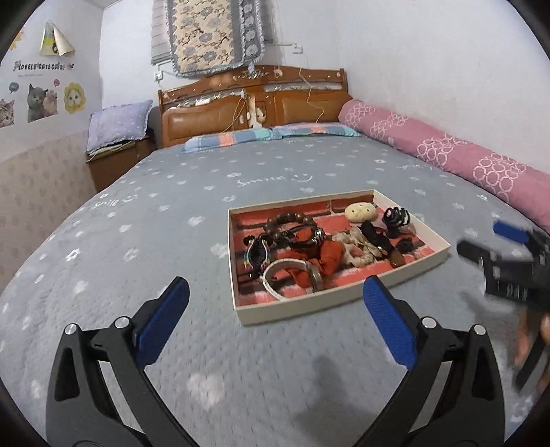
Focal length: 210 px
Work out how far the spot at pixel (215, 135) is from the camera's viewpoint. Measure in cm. 138.3
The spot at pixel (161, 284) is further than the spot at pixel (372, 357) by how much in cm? 11.1
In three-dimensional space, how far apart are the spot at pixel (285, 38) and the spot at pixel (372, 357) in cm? 225.2
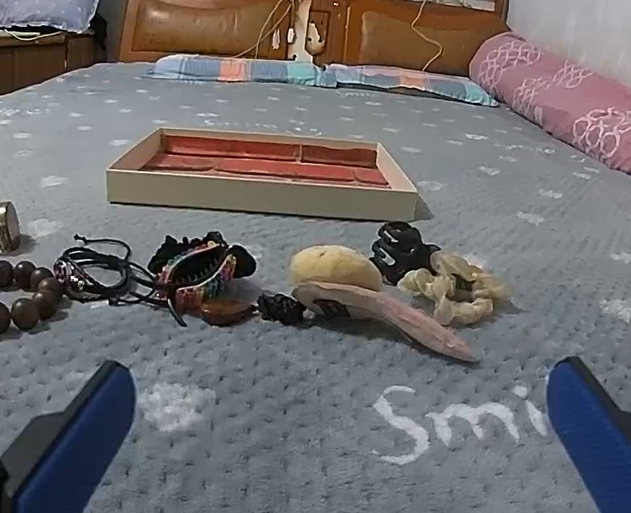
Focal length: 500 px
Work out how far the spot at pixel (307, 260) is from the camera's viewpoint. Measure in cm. 31.5
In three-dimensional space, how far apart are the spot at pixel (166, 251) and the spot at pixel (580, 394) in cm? 33.4
